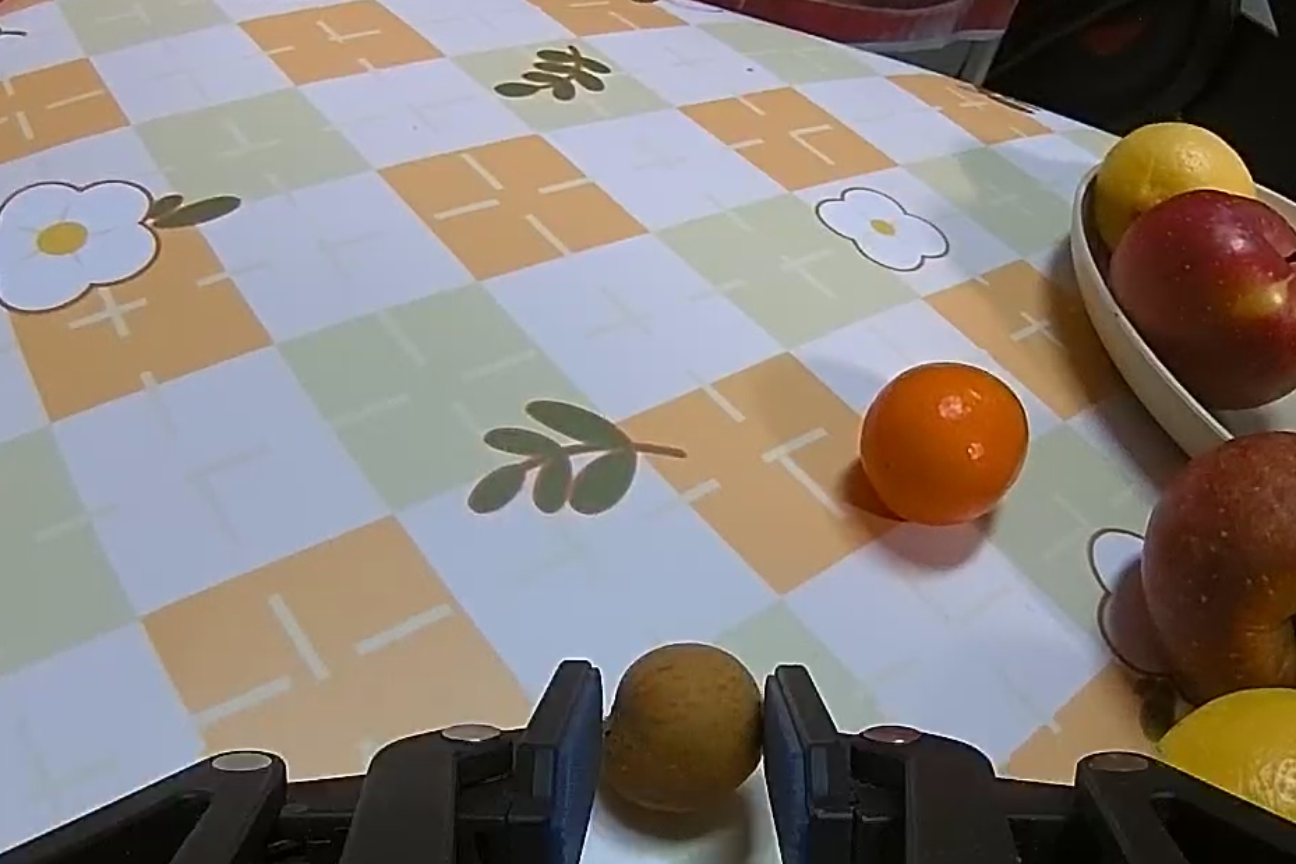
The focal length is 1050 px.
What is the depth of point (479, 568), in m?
0.203
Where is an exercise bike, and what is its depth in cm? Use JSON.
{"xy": [1127, 25], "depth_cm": 121.9}
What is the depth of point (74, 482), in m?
0.191
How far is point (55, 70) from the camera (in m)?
0.289
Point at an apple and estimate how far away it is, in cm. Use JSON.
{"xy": [1221, 284], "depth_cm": 24.4}
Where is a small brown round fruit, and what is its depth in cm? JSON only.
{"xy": [685, 706], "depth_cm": 15.2}
